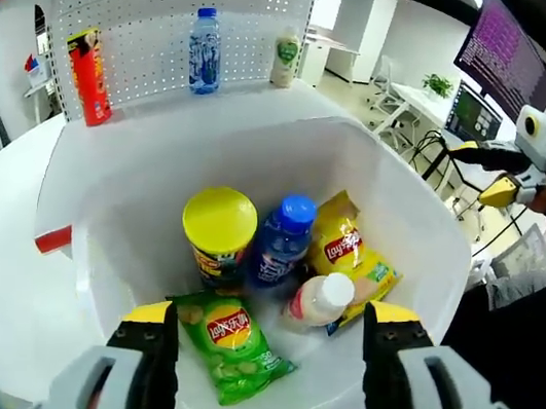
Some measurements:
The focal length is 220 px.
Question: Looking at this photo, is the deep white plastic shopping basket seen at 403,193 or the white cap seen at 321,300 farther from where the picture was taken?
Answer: deep white plastic shopping basket

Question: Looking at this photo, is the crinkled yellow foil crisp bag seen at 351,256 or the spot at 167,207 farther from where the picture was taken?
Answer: crinkled yellow foil crisp bag seen at 351,256

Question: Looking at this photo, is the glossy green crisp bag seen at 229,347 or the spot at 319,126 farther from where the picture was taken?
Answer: spot at 319,126

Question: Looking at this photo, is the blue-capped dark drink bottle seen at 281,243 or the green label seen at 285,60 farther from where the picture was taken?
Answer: green label

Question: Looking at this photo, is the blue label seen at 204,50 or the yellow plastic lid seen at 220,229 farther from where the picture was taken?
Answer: blue label

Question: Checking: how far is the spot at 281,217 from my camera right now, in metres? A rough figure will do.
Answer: 0.22

